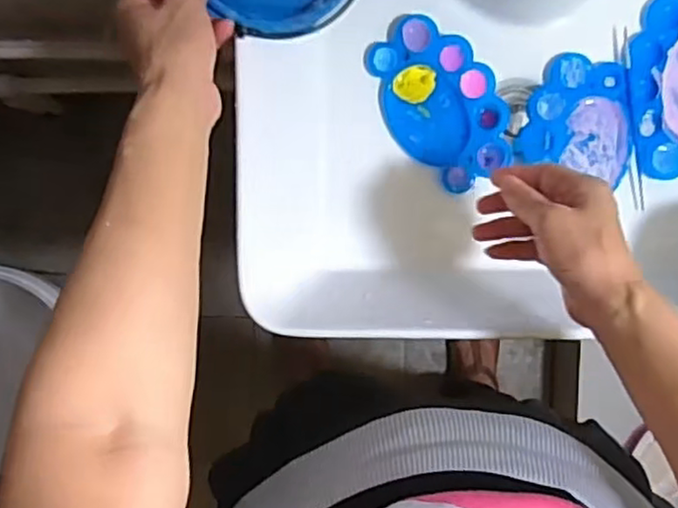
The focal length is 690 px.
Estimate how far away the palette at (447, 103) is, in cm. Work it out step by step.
Edges: (390, 25), (490, 175)
True span: about 16.2 cm
Apparent span = sqrt((490 - 390)^2 + (175 - 25)^2) = 180 px
Distance from the camera = focal length * true span / apparent span = 690 * 16.2 / 180 = 62.1 cm
